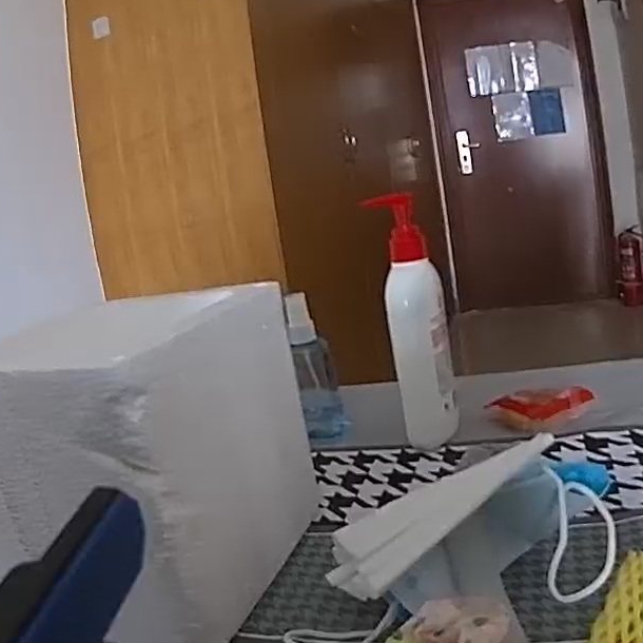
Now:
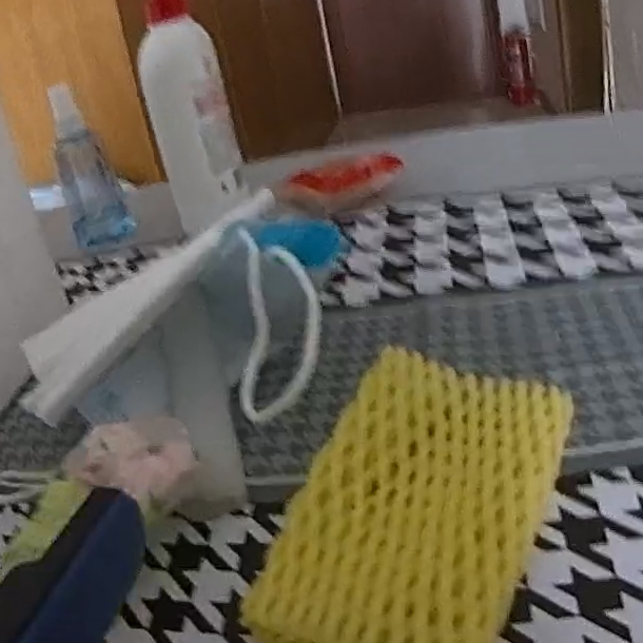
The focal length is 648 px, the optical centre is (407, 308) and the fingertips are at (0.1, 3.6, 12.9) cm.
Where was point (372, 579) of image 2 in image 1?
out of view
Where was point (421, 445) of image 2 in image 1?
out of view
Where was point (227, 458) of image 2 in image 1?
[517, 627]
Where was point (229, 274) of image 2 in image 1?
[516, 496]
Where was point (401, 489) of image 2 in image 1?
out of view
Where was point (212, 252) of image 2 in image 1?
[511, 480]
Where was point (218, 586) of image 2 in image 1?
out of view
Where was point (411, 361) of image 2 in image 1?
out of view
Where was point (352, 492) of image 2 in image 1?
out of view
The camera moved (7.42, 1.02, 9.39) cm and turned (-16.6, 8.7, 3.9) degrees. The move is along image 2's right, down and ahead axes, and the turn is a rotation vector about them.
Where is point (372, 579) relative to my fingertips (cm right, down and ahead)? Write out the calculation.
In image 1: out of view, so can't triangulate
Estimated depth ≈ 15.5 cm
Right of the camera ≈ -0.9 cm
Down from the camera ≈ 6.9 cm
From the fingertips = (right, down, depth) - fingertips = (-0.9, 6.9, 15.5) - (0.1, 3.6, 12.9) = (-1.0, 3.3, 2.6) cm
If I closed now, would that point be between the fingertips? no
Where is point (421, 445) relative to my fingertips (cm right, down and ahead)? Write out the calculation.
In image 1: out of view, so can't triangulate
Estimated depth ≈ 19.3 cm
Right of the camera = (x - centre x) × depth / focal length = (421 - 407) × 19.3 / 648 = 0.4 cm
Down from the camera = (y - centre y) × depth / focal length = (445 - 308) × 19.3 / 648 = 4.1 cm
From the fingertips = (right, down, depth) - fingertips = (0.4, 4.1, 19.3) - (0.1, 3.6, 12.9) = (0.3, 0.5, 6.4) cm
If I closed now, would that point be between the fingertips? no
